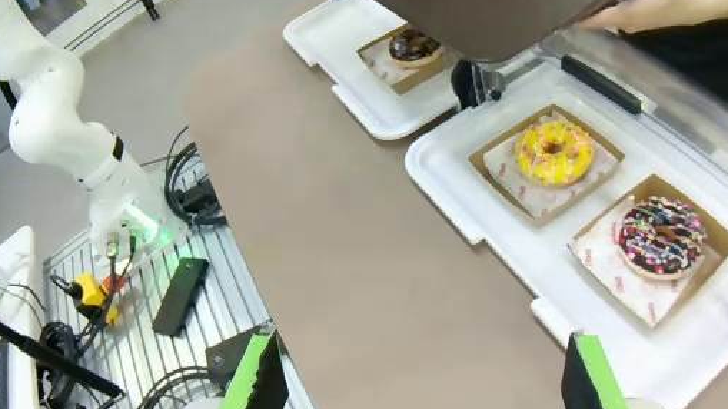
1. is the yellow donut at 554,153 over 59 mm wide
Yes
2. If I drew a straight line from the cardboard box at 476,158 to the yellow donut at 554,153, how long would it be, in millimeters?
About 96 mm
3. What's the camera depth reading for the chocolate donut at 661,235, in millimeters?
About 483 mm
